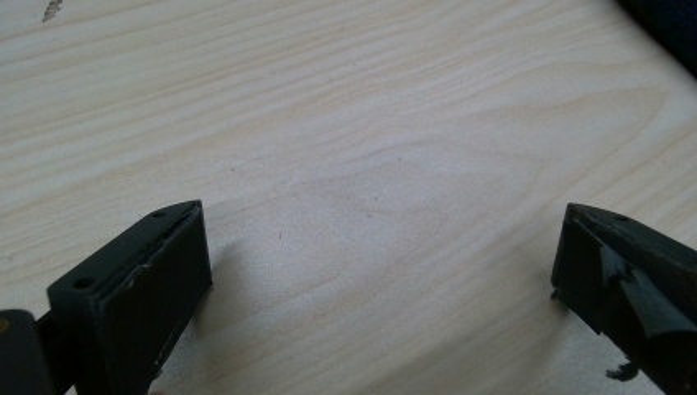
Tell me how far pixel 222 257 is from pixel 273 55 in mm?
80

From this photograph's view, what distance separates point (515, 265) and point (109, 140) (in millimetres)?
135

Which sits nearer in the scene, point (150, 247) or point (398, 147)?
point (150, 247)

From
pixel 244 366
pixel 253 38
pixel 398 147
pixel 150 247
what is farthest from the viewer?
pixel 253 38

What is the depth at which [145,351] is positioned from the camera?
0.065 meters

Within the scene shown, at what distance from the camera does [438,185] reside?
0.366ft

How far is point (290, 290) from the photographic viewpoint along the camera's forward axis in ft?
0.322

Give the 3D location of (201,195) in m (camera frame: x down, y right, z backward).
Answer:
(-0.001, -0.046, -0.111)

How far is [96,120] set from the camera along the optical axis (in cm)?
12.3

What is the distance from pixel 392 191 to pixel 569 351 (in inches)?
2.48

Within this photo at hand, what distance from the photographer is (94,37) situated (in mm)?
142

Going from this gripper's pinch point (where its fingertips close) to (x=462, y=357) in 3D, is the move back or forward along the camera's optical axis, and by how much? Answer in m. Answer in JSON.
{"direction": "back", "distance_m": 0.023}

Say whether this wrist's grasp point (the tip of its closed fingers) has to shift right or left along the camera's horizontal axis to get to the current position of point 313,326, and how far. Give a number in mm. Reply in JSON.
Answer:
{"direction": "left", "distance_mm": 19}

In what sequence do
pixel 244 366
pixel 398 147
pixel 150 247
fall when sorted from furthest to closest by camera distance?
pixel 398 147 → pixel 244 366 → pixel 150 247

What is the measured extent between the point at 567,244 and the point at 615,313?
0.68 inches

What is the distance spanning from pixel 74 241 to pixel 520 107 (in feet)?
0.490

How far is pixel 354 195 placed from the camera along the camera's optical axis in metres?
0.110

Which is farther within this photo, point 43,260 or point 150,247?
point 43,260

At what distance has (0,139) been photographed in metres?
0.120

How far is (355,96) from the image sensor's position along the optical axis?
12.7cm

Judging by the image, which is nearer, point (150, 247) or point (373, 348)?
point (150, 247)

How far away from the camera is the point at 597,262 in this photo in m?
0.073

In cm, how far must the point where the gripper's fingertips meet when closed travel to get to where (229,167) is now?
5.1

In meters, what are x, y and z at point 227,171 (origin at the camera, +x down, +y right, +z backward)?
(-0.008, -0.039, -0.114)

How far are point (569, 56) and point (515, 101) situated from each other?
0.033 metres

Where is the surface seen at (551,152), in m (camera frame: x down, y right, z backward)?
(-0.015, 0.067, -0.116)

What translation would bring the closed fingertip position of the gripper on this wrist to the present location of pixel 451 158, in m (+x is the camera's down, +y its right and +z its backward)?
(-0.020, 0.024, -0.002)
